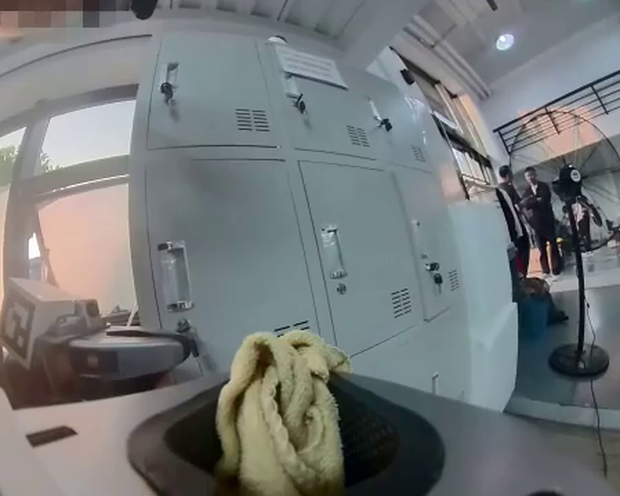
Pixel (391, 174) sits 22.7 inches from the camera.
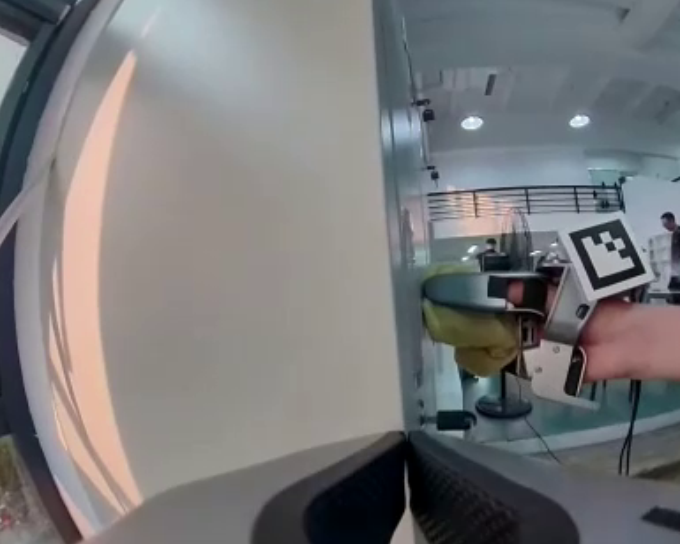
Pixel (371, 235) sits 4.1 inches from the camera.
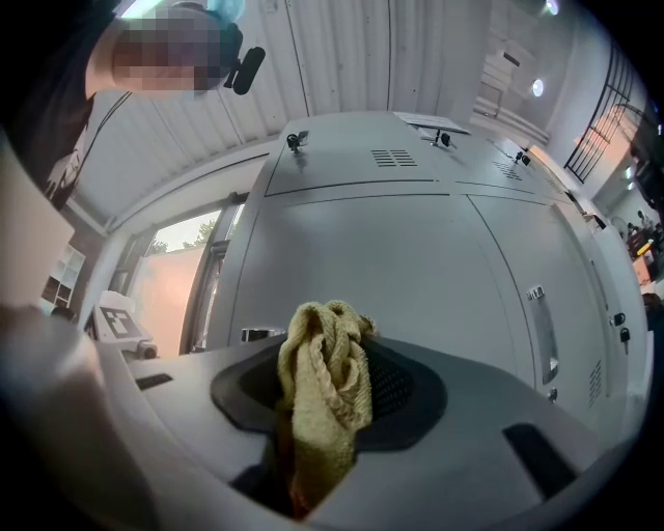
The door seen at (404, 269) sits 5.3 inches from the camera.
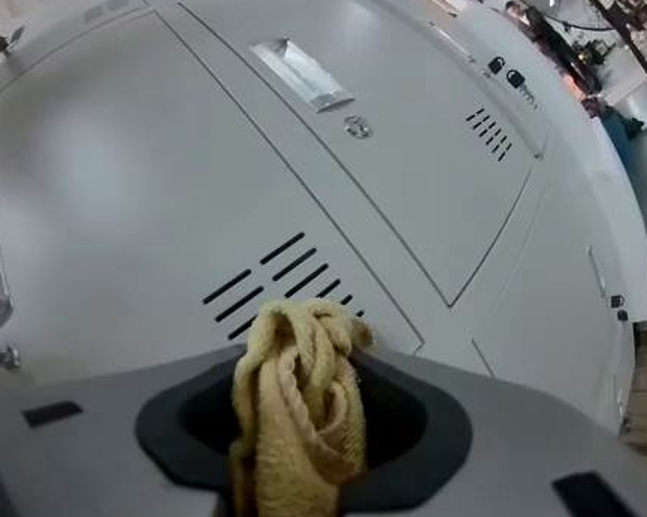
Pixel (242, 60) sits 5.5 inches from the camera.
